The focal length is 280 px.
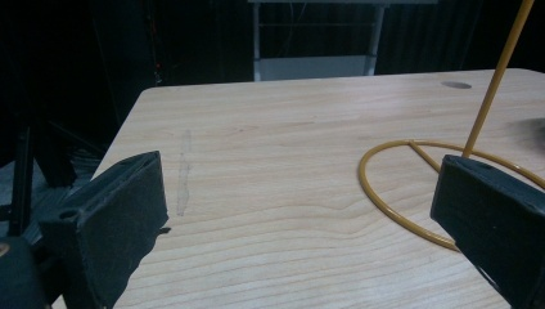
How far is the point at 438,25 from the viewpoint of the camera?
85.51 inches

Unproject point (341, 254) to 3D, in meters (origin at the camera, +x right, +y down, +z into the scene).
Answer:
(0.044, 0.064, 0.179)

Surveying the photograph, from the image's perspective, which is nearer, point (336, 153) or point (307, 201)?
point (307, 201)

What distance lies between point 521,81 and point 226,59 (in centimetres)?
134.9

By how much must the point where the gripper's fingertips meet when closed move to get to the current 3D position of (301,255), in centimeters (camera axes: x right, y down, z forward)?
(0.9, 5.7, 6.4)

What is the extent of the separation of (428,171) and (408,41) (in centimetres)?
233.6

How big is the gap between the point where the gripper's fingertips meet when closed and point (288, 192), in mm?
123

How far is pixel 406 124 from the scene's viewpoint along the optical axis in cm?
35.7

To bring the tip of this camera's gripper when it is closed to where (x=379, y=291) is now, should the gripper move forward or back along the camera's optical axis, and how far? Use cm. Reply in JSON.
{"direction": "forward", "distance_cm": 4.2}

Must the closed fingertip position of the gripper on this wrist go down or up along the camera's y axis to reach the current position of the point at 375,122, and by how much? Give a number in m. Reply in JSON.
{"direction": "up", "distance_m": 0.049}

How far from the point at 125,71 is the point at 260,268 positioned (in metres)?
1.288

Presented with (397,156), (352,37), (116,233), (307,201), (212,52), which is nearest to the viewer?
(116,233)

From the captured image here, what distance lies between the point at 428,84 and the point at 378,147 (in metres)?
0.307

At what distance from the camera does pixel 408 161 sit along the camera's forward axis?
27.7 centimetres

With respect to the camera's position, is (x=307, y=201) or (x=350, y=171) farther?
(x=350, y=171)

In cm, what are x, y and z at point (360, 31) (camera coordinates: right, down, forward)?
(60.7, -85.2, 192.1)

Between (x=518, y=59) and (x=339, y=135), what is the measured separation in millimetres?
1479

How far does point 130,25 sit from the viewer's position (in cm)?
112.1

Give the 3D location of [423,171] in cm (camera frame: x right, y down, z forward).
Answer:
(14.1, 1.6, 26.0)

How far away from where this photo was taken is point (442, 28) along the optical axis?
2195 mm

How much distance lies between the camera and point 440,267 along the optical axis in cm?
17.0

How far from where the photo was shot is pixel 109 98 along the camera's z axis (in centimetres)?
121.0

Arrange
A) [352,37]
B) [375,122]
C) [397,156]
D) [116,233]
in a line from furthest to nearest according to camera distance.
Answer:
[352,37] → [375,122] → [397,156] → [116,233]

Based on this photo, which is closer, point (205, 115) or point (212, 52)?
point (205, 115)

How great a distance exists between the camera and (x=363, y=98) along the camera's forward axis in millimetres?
442

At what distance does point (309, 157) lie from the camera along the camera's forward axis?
284 millimetres
